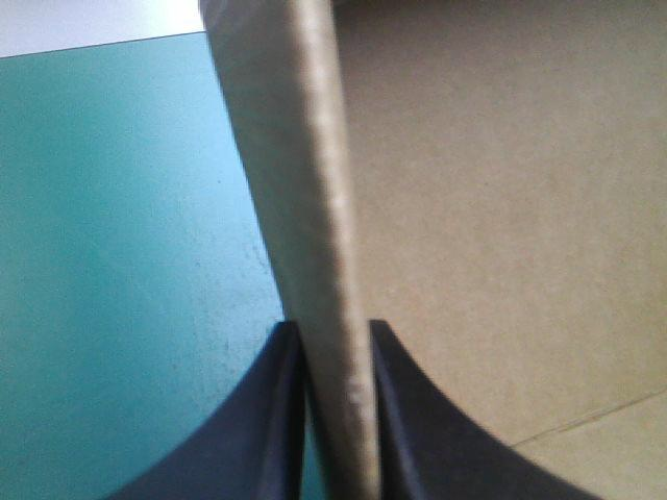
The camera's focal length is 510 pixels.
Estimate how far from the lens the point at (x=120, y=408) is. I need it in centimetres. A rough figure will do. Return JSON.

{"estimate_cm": 36}

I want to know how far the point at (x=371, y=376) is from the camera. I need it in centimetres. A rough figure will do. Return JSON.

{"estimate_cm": 9}

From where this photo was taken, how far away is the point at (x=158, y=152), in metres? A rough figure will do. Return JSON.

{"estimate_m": 0.45}

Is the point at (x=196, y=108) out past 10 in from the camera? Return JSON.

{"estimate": true}

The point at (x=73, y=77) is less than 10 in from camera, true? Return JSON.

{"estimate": false}

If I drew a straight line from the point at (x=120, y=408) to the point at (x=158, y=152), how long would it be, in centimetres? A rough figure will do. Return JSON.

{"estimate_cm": 21}

